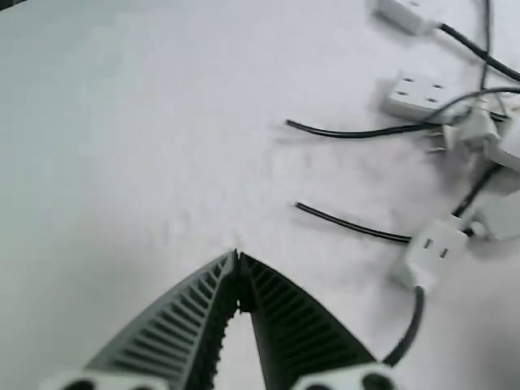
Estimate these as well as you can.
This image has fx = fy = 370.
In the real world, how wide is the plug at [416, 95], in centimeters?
The plug at [416, 95]: about 3.8 cm.
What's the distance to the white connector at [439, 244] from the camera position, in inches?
It's about 9.8 in away.
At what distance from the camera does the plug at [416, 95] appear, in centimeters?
Estimated at 27.4 cm.
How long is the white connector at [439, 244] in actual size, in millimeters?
Roughly 60 mm at its longest.
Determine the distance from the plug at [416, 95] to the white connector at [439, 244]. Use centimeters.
11.0 cm
